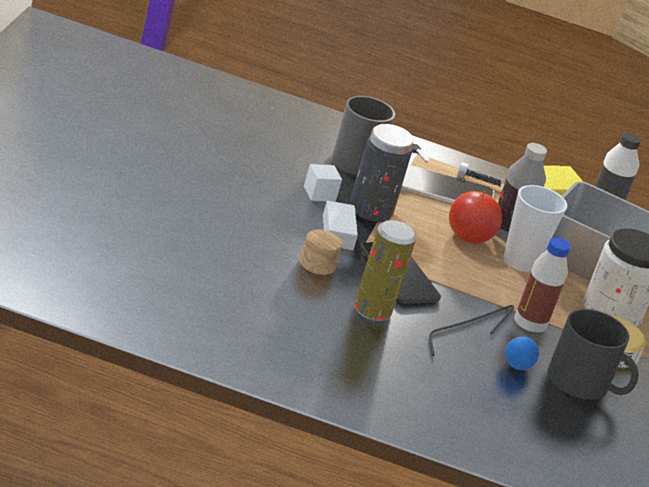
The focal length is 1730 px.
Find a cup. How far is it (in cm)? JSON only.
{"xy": [532, 226], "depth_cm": 249.2}
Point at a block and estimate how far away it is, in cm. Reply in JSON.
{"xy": [322, 183], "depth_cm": 255.6}
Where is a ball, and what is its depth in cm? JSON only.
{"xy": [522, 353], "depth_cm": 230.1}
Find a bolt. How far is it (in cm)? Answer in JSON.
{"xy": [477, 175], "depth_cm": 272.4}
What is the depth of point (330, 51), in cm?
487.2
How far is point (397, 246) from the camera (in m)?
2.27
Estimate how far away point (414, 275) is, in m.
2.44
